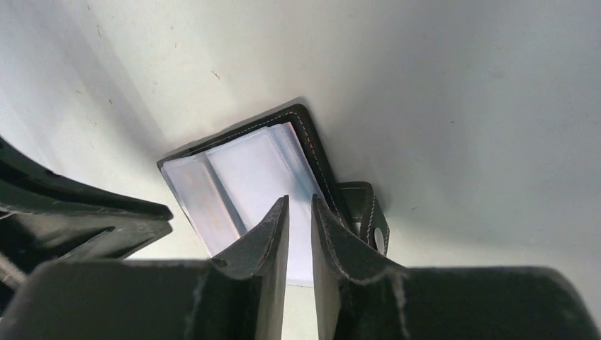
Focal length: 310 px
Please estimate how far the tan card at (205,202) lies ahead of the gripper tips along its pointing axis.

3.4 cm

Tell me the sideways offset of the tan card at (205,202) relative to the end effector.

left by 6.5 cm

